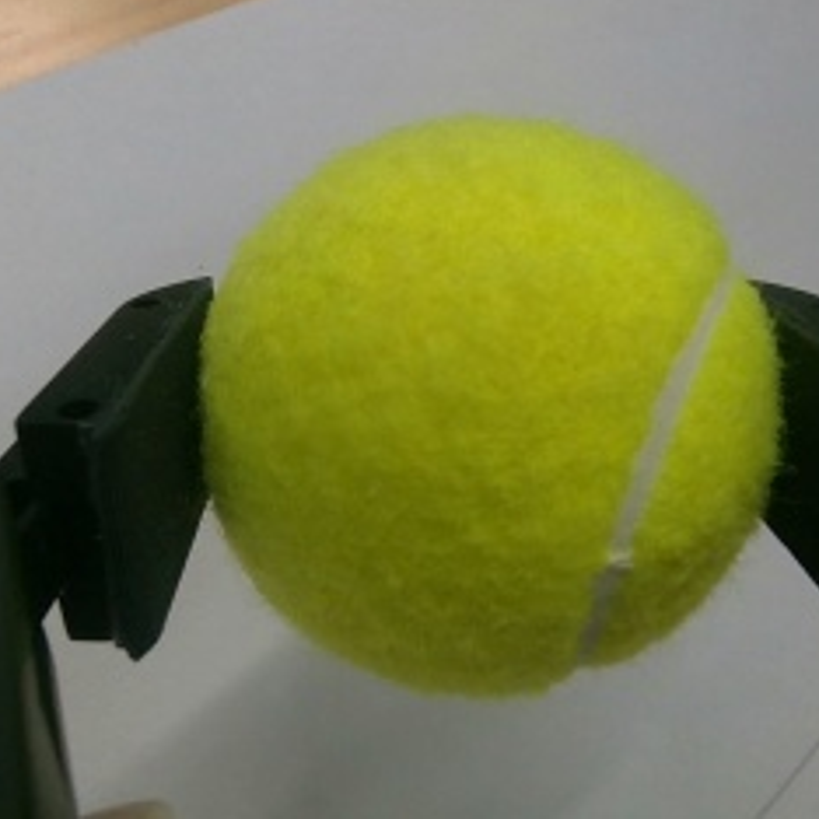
A gripper closing on the tennis ball seen at x=491, y=372 needs an opening of about 6.6 centimetres.
From the viewpoint of this photo, the tennis ball seen at x=491, y=372 is 7.3 centimetres away.
